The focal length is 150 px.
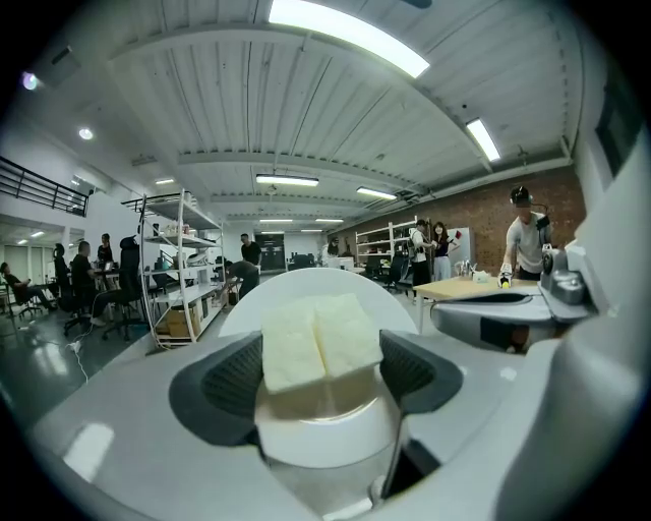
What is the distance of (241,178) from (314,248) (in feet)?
11.536

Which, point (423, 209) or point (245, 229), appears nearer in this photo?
point (423, 209)

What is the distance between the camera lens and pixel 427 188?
3196 mm

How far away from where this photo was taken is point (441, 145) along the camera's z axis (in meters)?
1.621

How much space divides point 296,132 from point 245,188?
1.932 m

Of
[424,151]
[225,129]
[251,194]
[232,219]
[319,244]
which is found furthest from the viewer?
[319,244]

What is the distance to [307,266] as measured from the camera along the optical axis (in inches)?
80.99

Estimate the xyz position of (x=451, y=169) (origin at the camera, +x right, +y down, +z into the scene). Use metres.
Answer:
(2.474, -1.738, 2.217)

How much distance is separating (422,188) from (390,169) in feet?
4.306

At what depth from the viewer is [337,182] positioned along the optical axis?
3118mm

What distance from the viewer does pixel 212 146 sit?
4.960 feet

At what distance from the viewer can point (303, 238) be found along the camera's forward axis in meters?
5.468

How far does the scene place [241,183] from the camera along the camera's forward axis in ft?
8.934

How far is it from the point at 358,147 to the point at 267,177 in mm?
1435

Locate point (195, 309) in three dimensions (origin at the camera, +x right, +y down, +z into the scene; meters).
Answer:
(-1.386, 0.557, 1.323)

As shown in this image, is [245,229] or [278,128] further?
[245,229]

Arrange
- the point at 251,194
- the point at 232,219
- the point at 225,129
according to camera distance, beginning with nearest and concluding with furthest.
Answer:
1. the point at 225,129
2. the point at 251,194
3. the point at 232,219

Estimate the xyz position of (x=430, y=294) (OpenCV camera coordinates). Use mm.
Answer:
(700, 238, 871)

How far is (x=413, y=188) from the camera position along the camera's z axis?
9.928ft

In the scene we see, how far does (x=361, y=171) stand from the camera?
2.495 m

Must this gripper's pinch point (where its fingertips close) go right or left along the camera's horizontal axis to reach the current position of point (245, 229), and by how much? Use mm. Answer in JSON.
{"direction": "left", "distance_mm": 2589}

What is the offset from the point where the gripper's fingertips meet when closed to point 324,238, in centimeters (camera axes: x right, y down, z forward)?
(2.7, -80.6, 562.4)

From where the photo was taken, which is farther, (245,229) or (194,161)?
(245,229)

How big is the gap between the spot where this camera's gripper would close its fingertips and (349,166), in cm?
286.2

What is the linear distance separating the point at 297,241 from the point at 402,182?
12.372 ft

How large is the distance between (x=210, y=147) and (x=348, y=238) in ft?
15.307
